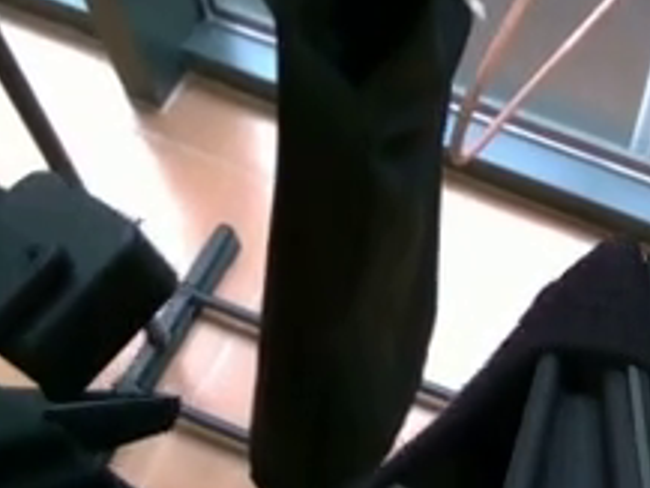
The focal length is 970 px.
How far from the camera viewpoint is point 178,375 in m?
1.34

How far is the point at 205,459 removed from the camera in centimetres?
128.0

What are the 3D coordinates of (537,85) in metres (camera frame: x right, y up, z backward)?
(0.313, 0.236, -1.435)

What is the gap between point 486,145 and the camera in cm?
146.9

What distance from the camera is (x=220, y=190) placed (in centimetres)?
147.5

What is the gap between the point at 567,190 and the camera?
1415 mm

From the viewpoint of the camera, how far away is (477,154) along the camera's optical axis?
4.782 feet

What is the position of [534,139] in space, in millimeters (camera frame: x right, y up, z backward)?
(317, 162, -1472)

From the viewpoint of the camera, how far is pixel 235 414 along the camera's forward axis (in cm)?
130.3

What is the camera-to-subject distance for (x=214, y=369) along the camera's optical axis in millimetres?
1335

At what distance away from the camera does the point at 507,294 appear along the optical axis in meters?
1.36

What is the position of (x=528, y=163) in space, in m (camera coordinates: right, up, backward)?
(0.303, 0.123, -1.450)
